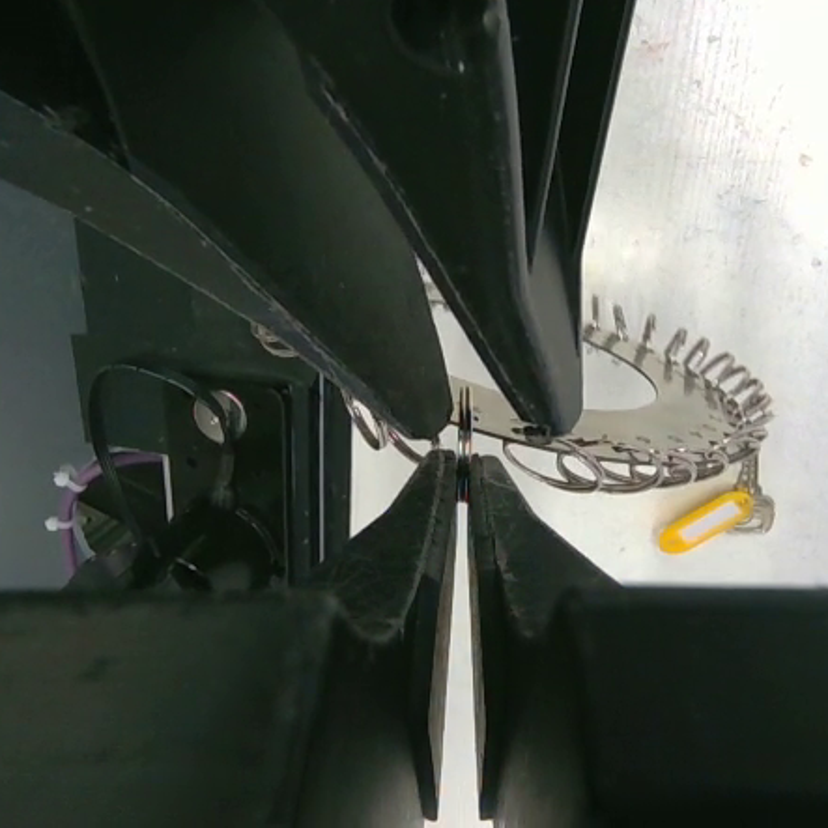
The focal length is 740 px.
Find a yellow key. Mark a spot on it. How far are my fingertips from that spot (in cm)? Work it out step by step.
Where the fingertips would meet: pixel (461, 469), depth ≈ 14.9 cm
Yellow key: pixel (728, 509), depth ≈ 34.4 cm
Ahead = object depth - fingertip depth = 34.4 - 14.9 = 19.5 cm
Right of the fingertips ≈ 12.1 cm
Down from the fingertips ≈ 4.3 cm
Total distance = √(ahead² + right² + down²) = √(19.5² + 12.1² + 4.3²) = 23.3 cm
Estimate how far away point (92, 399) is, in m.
0.404
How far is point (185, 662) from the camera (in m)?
0.031
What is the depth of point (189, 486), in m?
0.403
